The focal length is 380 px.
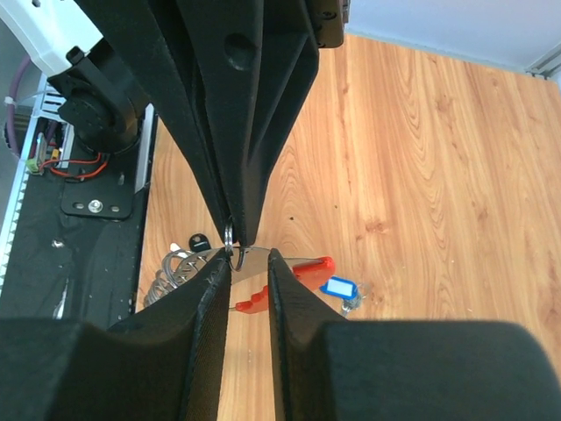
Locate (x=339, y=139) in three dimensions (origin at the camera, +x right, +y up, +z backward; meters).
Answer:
(0.081, 0.097, -0.523)

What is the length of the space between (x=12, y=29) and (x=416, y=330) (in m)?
0.353

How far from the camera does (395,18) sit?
643 mm

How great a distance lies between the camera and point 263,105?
0.126 m

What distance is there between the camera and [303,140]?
503 millimetres

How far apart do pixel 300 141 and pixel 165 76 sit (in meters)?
0.410

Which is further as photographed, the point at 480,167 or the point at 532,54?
the point at 532,54

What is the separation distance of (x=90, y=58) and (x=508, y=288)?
1.852 ft

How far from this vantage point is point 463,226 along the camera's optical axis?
21.18 inches

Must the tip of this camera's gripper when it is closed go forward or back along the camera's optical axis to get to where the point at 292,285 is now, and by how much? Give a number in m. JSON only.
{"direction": "back", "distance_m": 0.046}

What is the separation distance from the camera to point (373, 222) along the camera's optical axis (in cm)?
49.4

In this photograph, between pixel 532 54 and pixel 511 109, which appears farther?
pixel 532 54

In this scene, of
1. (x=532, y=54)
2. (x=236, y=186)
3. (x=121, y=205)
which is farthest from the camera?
(x=532, y=54)

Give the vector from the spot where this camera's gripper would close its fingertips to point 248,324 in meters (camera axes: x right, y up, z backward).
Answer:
(-0.022, -0.103, -0.251)

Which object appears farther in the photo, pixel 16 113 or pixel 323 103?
pixel 323 103

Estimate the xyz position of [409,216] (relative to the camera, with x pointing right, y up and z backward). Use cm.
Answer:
(17.4, -0.8, -51.6)

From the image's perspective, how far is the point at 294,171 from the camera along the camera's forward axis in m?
0.483

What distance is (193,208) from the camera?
16.73 inches

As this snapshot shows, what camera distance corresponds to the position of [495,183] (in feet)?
1.923

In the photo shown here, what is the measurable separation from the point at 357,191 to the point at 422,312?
6.70 inches

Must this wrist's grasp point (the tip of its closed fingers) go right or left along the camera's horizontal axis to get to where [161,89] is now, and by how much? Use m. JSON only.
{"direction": "left", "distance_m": 0.020}

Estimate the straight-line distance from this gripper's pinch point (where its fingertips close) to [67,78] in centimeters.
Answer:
24.6

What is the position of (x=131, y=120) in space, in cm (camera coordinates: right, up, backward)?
(-12.9, 7.8, -32.1)

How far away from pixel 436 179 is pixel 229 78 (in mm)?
514

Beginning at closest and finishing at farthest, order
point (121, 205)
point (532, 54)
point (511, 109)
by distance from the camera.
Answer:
point (121, 205), point (511, 109), point (532, 54)

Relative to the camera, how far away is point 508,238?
21.90 inches

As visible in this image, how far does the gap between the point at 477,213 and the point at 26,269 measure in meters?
0.568
